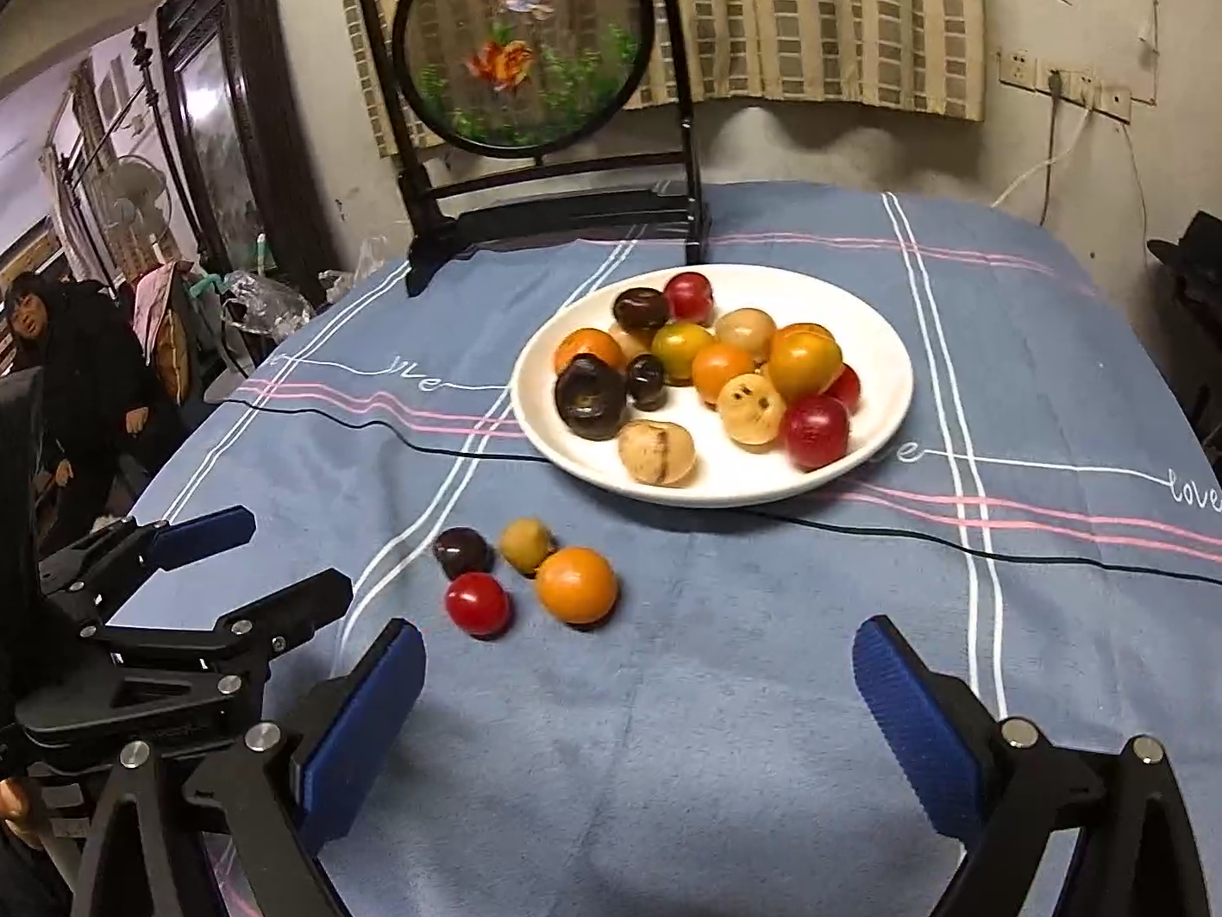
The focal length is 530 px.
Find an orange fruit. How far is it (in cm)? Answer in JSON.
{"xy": [574, 581], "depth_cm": 22.8}
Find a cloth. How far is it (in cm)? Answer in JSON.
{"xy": [661, 819], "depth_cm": 17.2}
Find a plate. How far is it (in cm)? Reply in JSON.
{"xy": [737, 468], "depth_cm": 29.2}
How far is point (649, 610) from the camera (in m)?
0.242
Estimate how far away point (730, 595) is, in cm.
24.0
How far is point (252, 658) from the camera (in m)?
0.111
